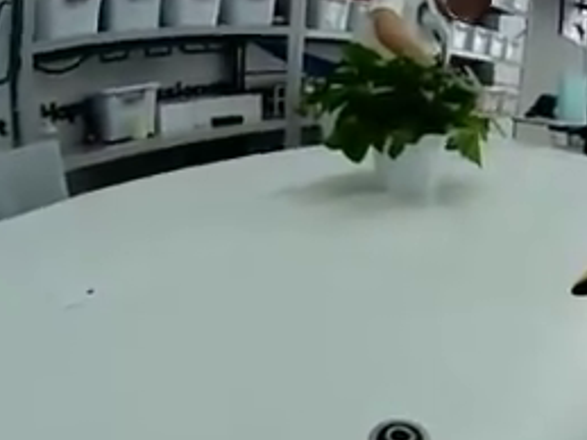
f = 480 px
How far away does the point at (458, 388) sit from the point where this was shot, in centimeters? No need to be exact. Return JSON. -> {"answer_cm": 36}
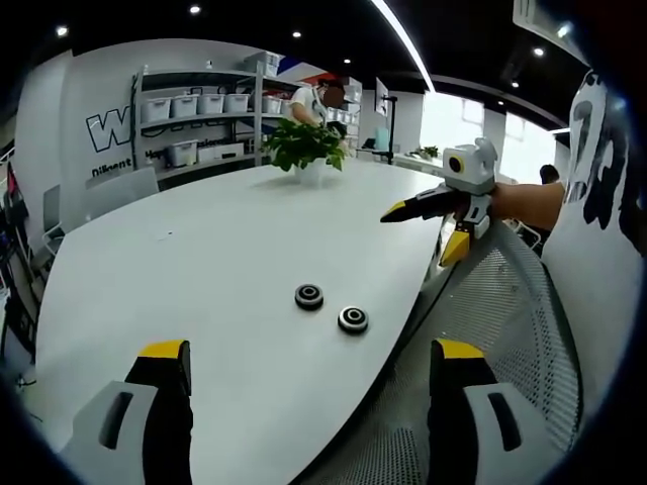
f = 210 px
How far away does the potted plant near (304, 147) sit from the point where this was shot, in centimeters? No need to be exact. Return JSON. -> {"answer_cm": 85}
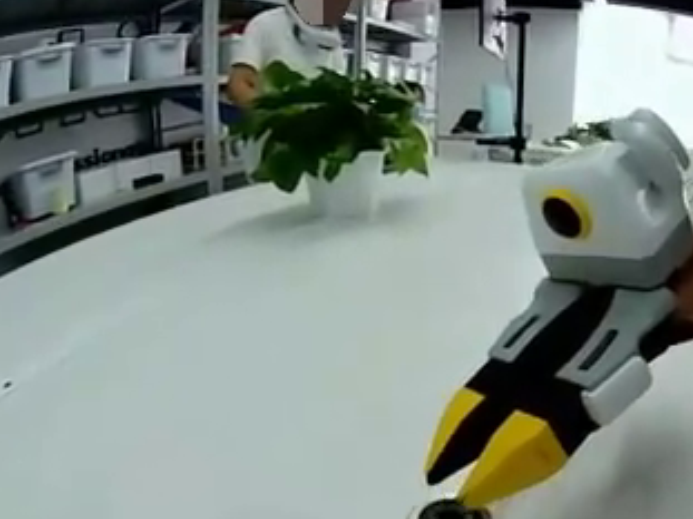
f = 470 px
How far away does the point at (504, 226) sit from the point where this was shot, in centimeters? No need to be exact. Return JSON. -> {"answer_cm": 79}
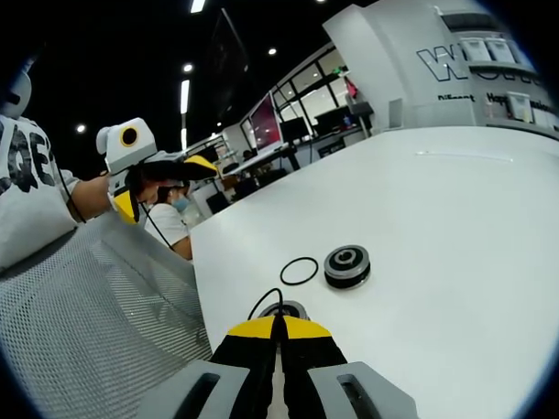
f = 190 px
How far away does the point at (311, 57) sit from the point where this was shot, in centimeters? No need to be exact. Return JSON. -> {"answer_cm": 276}
